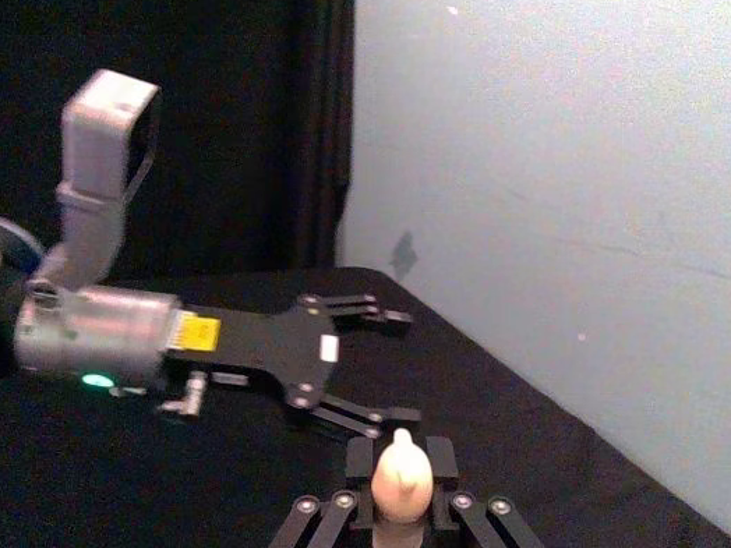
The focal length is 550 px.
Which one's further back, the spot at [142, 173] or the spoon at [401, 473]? Probably the spot at [142, 173].
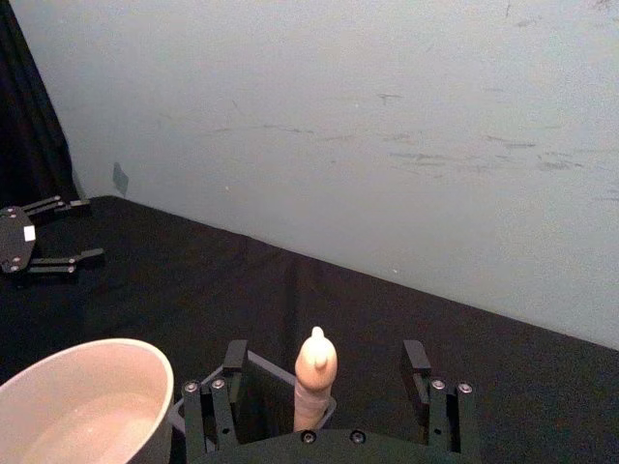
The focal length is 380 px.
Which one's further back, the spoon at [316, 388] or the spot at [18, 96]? Probably the spot at [18, 96].
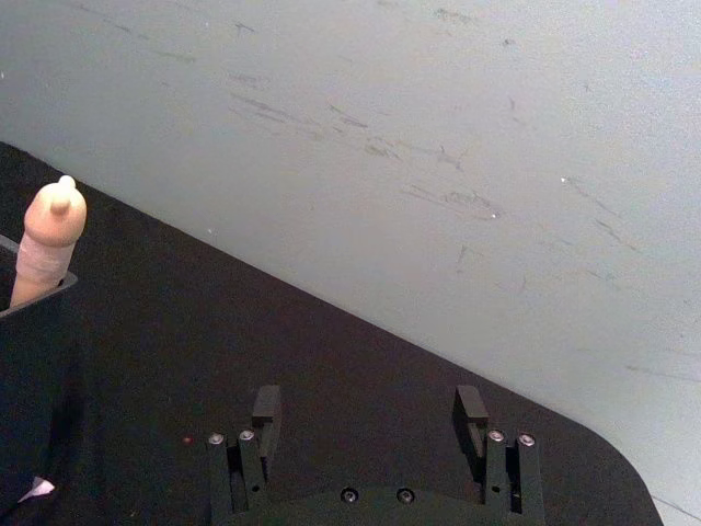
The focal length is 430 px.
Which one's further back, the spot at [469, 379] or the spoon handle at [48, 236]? Probably the spot at [469, 379].
